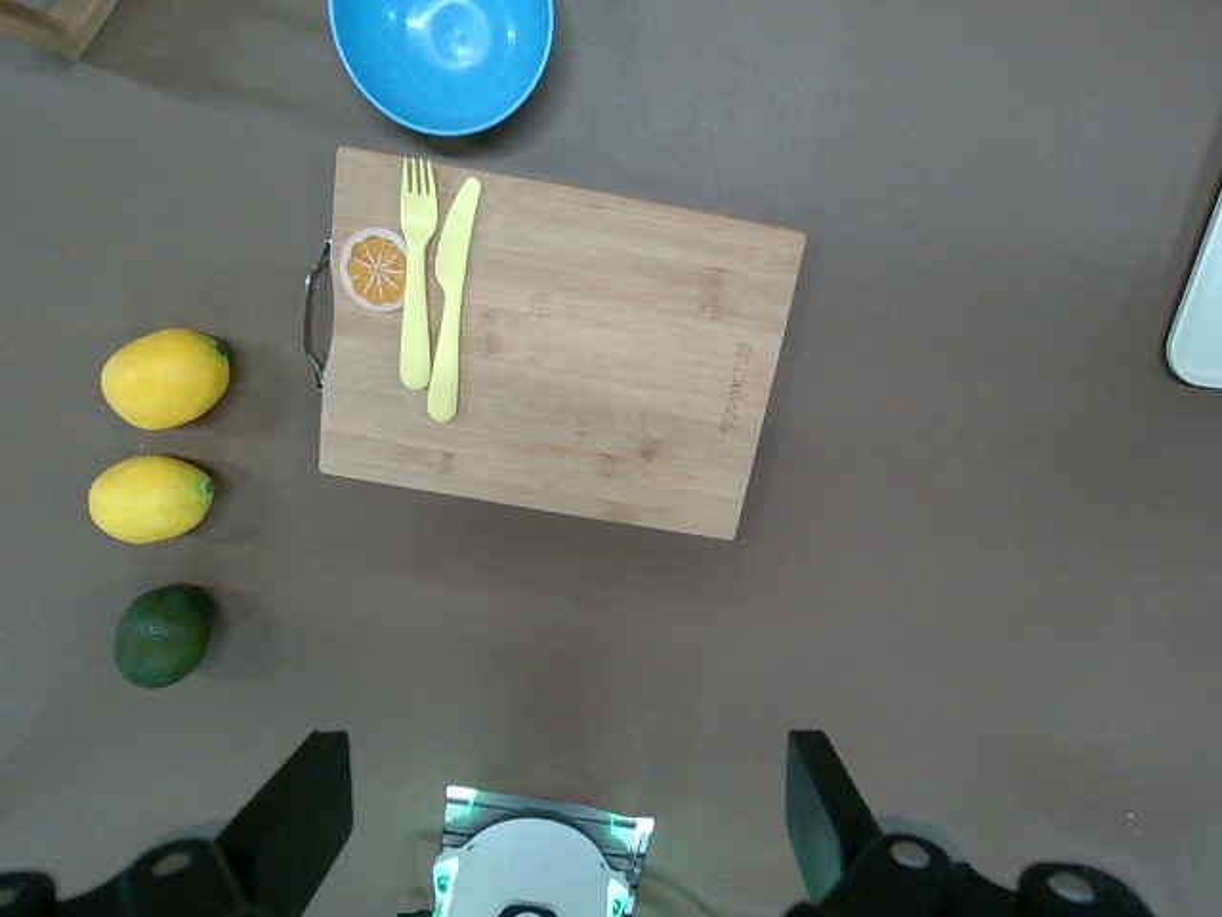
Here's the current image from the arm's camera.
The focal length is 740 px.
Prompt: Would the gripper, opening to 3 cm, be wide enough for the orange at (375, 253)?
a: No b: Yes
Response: a

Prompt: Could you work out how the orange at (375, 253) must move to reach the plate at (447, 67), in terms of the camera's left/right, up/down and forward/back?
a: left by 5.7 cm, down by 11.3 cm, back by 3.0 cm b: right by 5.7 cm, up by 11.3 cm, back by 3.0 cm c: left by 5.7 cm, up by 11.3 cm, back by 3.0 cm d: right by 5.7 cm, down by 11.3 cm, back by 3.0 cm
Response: b

